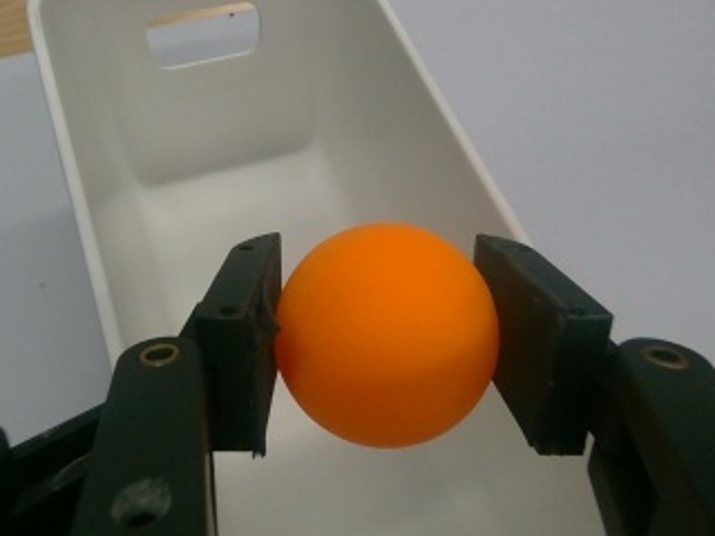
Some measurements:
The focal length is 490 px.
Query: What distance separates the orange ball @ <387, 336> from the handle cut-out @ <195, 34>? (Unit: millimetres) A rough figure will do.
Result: The handle cut-out @ <195, 34> lies at a distance from the orange ball @ <387, 336> of about 253 mm.
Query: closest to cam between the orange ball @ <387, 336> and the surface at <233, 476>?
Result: Of the orange ball @ <387, 336> and the surface at <233, 476>, the lower depth value goes to the orange ball @ <387, 336>.
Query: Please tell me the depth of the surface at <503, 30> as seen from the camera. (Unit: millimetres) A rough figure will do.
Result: The surface at <503, 30> sits 299 mm from the camera.
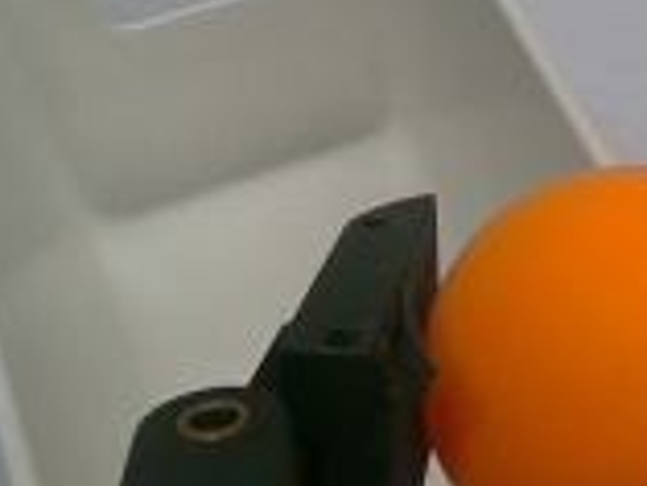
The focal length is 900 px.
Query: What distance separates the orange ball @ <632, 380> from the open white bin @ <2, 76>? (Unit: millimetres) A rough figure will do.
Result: The open white bin @ <2, 76> lies at a distance from the orange ball @ <632, 380> of about 169 mm.
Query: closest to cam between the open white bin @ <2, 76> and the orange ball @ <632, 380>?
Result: Of the open white bin @ <2, 76> and the orange ball @ <632, 380>, the lower depth value goes to the orange ball.
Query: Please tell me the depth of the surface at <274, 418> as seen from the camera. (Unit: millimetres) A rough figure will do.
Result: The surface at <274, 418> sits 74 mm from the camera.
